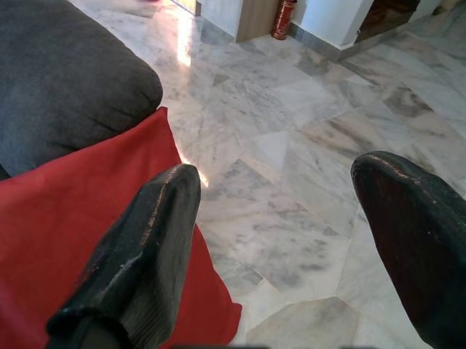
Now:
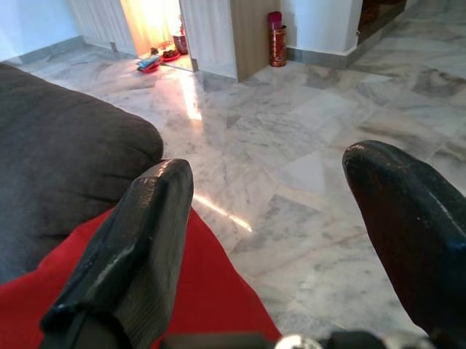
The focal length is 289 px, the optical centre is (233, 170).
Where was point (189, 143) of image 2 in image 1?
[174, 89]
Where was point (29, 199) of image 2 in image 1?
[48, 111]
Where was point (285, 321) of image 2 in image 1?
[218, 261]
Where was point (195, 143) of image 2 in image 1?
[179, 91]
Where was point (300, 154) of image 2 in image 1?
[271, 130]
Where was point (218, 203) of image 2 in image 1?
[188, 152]
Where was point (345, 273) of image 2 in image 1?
[276, 237]
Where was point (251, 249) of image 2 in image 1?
[206, 198]
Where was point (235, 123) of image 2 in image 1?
[222, 83]
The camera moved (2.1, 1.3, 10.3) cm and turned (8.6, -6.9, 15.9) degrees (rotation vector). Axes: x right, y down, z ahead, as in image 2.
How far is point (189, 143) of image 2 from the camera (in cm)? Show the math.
Same point in image 1: (174, 89)
Lens distortion: small
With the camera's turn undone = (174, 89) rotated by (-8.6, 6.9, -15.9) degrees = (197, 148)
Disparity in x = 197 - 189 = 8 px, too small to triangulate
Estimated depth ≈ 126.2 cm
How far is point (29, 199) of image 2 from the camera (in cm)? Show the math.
Same point in image 1: (48, 111)
Lens distortion: small
With the camera's turn undone = (48, 111) rotated by (-8.6, 6.9, -15.9) degrees = (92, 201)
Disparity in x = 92 - 29 = 63 px
Pixels from centre = 92 - 233 = -141 px
Depth = (focal length · move right - pixels from centre · move ahead) / disparity = (289 · 2.1 - (-141) · 10.3) / 63 = (606.9 - (-1452.3)) / 63 = 2059.2 / 63 = 32.7 cm
